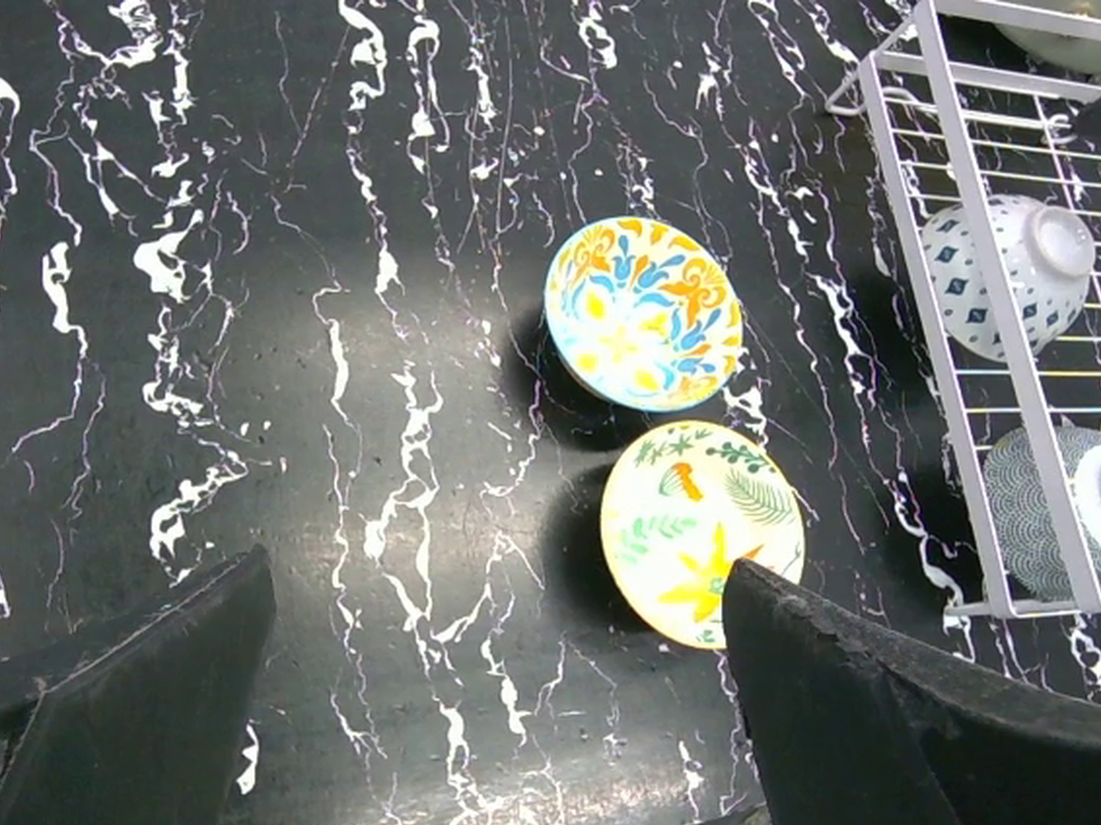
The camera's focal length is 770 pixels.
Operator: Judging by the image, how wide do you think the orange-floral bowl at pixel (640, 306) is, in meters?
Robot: 0.107 meters.
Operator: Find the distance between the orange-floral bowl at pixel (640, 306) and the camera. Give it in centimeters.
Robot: 48.2 centimeters.
